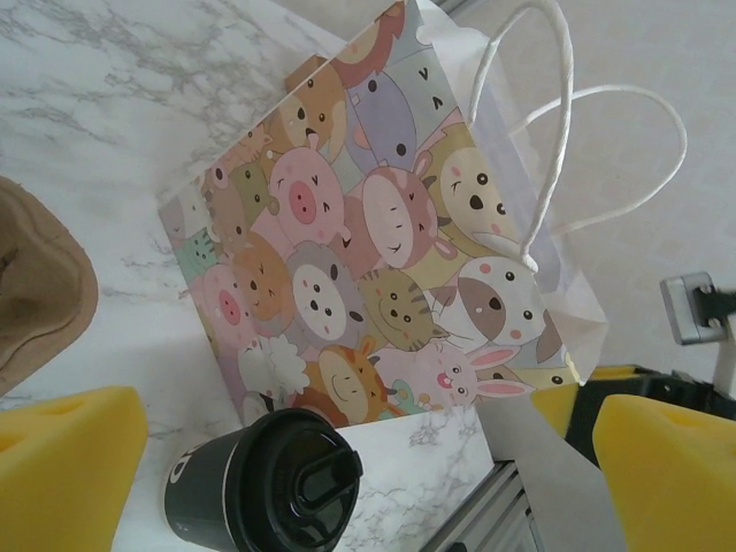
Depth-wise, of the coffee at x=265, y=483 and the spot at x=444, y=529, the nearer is the coffee at x=265, y=483.
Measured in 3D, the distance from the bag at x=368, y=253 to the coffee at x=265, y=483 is 134 mm.
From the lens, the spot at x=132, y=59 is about 401 mm away.
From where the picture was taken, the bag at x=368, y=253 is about 255 mm away.
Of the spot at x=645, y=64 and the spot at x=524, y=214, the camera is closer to the spot at x=524, y=214.
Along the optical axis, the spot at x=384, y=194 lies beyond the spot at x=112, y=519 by 156 mm.
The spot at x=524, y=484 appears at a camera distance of 705 mm.
